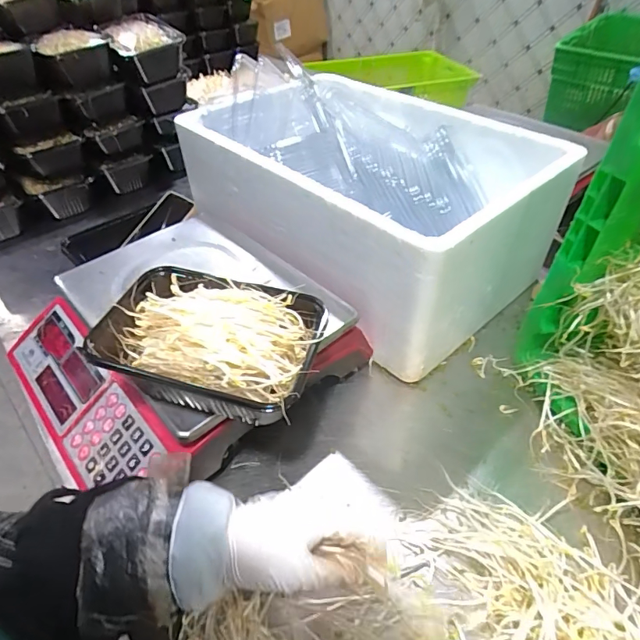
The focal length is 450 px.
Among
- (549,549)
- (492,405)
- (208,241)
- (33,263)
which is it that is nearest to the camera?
(549,549)

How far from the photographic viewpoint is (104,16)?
3.092ft

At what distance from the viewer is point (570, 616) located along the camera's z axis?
34.6cm

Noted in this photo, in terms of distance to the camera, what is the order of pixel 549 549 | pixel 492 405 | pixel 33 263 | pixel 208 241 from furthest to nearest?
pixel 33 263 → pixel 208 241 → pixel 492 405 → pixel 549 549

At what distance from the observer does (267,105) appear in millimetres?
781

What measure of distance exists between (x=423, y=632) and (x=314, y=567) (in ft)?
0.450

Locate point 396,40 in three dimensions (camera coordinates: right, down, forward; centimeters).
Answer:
(38.4, -139.7, 223.1)

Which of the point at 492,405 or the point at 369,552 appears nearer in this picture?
the point at 369,552

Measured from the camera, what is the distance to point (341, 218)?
46.9 cm

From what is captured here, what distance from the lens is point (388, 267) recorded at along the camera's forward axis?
0.450 m

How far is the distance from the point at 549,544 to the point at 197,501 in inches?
12.11

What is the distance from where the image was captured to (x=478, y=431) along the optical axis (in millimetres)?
495

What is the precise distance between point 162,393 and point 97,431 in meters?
0.105

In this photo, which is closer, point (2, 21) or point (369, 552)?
point (369, 552)

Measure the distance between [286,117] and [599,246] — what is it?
0.578m

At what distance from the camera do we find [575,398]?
1.553ft

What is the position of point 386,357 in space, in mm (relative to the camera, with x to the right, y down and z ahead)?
(81, 45, 539)

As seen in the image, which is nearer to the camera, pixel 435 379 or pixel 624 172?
pixel 624 172

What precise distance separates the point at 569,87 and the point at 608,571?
1552 millimetres

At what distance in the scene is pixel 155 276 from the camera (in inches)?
16.76

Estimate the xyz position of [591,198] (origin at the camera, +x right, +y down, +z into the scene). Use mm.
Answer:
(245, -110, 404)

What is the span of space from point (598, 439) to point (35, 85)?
3.209ft

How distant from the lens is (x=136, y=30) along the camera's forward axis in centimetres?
89.3
